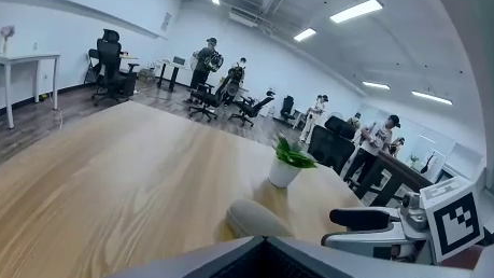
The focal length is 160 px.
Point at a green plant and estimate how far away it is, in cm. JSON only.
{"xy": [288, 153], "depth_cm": 48.5}
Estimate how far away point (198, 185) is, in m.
0.383
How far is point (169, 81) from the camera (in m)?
4.494
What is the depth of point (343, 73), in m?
5.409
